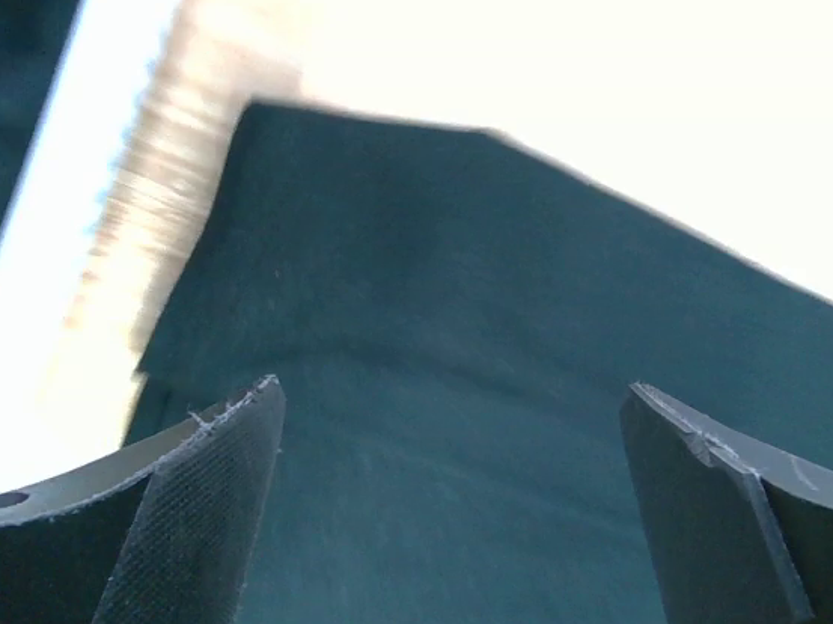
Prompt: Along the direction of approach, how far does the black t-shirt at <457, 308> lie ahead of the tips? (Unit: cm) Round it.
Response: Around 8 centimeters forward.

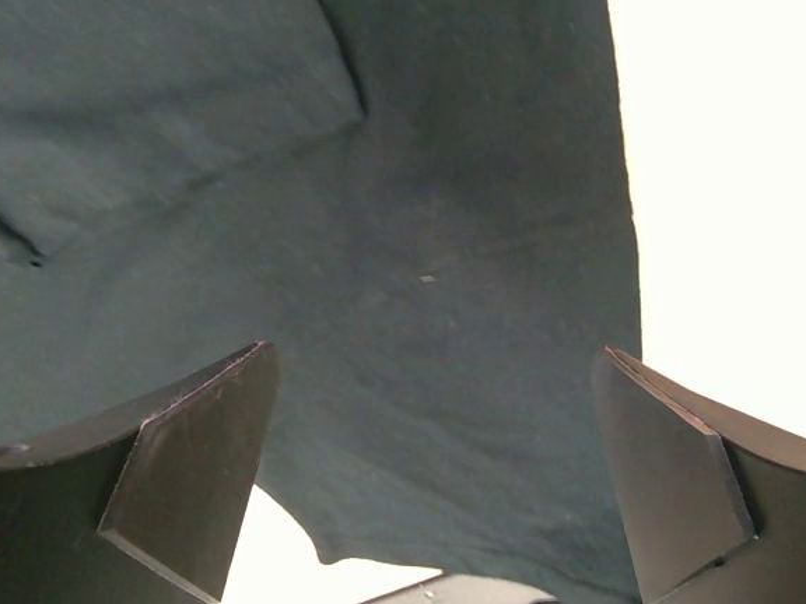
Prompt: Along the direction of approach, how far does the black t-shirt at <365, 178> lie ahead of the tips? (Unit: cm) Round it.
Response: Around 8 centimeters forward.

